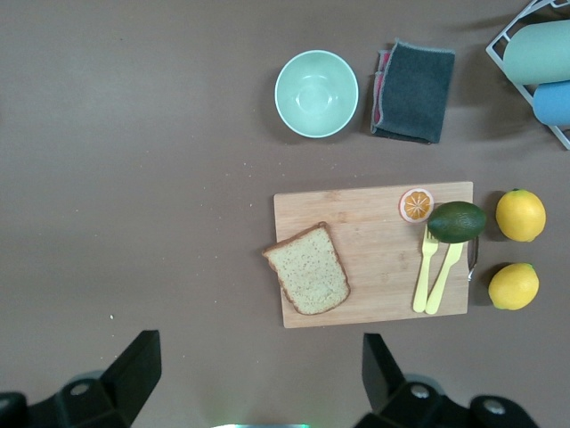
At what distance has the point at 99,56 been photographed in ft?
1.716

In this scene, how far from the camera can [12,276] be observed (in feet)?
1.940

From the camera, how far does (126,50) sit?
52.2cm

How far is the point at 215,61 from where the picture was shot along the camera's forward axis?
528mm

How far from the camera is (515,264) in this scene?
0.582 metres

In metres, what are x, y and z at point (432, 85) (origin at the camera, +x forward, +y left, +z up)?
(0.527, -0.224, 0.201)

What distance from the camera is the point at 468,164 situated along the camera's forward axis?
568 mm

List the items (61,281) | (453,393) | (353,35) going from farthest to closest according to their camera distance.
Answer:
(453,393) → (61,281) → (353,35)

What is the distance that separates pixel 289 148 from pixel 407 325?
38.2cm

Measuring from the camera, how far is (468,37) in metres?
0.529

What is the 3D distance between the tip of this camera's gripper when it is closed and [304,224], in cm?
41.1

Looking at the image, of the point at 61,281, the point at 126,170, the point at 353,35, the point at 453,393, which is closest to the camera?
the point at 353,35

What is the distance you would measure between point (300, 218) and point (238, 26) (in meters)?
0.310

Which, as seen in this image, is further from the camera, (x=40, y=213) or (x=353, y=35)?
(x=40, y=213)

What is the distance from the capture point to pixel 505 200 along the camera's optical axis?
0.551m

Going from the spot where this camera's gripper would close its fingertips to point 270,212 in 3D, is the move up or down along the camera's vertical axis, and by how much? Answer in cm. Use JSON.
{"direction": "up", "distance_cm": 6.4}

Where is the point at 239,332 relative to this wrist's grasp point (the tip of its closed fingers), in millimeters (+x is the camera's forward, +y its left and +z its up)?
(458, 76, -151)

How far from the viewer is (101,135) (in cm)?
54.7

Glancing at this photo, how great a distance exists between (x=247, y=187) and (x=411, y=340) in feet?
1.334

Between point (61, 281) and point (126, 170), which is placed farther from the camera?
point (61, 281)

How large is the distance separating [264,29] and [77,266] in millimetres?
498

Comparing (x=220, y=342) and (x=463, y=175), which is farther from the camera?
(x=220, y=342)

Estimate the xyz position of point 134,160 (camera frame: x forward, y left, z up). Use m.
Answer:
(0.556, 0.247, 0.088)

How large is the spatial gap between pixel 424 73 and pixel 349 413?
0.619 metres

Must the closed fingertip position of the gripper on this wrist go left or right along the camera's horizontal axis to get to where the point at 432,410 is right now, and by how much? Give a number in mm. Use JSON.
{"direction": "right", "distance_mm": 52}

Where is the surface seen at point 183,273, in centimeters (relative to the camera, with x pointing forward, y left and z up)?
(59.7, 18.1, -10.0)

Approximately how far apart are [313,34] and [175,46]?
0.694 ft
